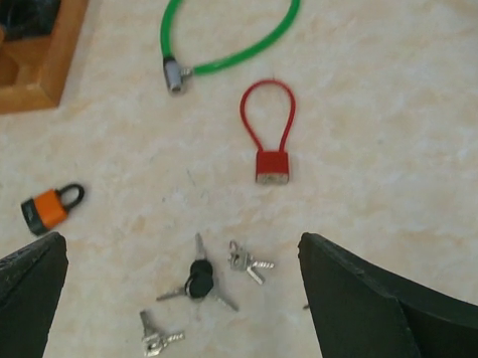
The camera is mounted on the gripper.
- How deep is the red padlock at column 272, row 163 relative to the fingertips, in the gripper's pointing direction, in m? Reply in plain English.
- Close to 0.198 metres.
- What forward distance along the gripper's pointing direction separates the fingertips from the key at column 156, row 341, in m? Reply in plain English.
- Around 0.044 metres to go.
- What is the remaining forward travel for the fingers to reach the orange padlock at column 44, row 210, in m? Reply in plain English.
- Around 0.184 metres to go.
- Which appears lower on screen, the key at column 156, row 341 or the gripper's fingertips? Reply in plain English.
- In the photo, the key at column 156, row 341 appears lower than the gripper's fingertips.
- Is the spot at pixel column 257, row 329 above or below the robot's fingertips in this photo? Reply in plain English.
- In the photo, the spot at pixel column 257, row 329 is below the robot's fingertips.
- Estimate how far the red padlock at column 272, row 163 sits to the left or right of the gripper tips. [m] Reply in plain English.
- 0.083 metres right to line up with the red padlock at column 272, row 163.
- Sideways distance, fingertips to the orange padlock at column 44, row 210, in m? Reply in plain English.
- About 0.165 metres left, I think.
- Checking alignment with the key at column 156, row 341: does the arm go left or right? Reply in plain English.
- Should be left.
